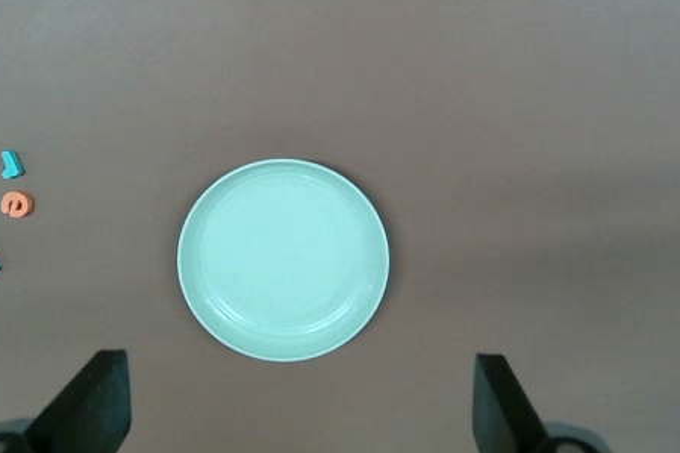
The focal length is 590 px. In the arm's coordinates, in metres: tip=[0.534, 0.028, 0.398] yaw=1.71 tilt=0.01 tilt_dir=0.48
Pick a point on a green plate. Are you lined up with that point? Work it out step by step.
Green plate: pixel (283, 259)
Spot straight below the gripper: (329, 163)
Offset right in the picture ~ -0.045 m
Offset up in the picture ~ -0.094 m
Picture right, in the arm's axes = (cos(yaw), sin(yaw)) = (cos(1.71), sin(1.71)) = (-0.139, 0.990)
Picture up, in the arm's axes = (-sin(yaw), cos(yaw)) = (-0.990, -0.139)
Move = offset right * picture right + offset up * picture up = -0.045 * (-0.139, 0.990) + (-0.094) * (-0.990, -0.139) = (0.099, -0.031) m
New position = tip + move = (0.534, 0.028) + (0.099, -0.031) = (0.633, -0.003) m
Distance to move = sqrt(0.099**2 + (-0.031)**2) = 0.104 m
Lined up (within 0.02 m)? 0.104 >= 0.02, so no
